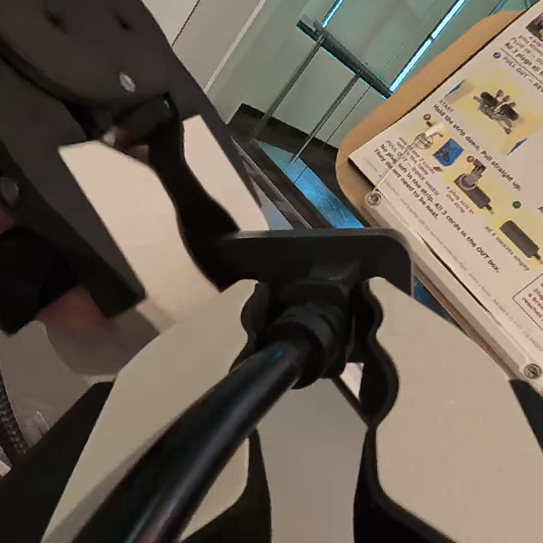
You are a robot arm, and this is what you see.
**Estimate the camera's range to the point at column 337, row 463. (Unit: cm)**
I'd say 38.7 cm.

**Tell me the distance from the viewpoint to the point at column 370, row 463. (Unit: cm)**
7.5 cm or so.

**ok so the point at column 443, row 395 and the point at column 351, row 151, which one is further away from the camera in this shot**
Farther: the point at column 351, row 151

**Report the depth value at the point at column 537, row 117. (Unit: cm)**
44.3 cm from the camera.

**What's the length of the vector from the point at column 337, row 463 to the point at column 537, row 117 in cm?**
That's roughly 33.2 cm.

**How far do you reckon the point at column 351, row 151 is from the point at column 370, row 463 in cm?**
It comes to 44.1 cm.

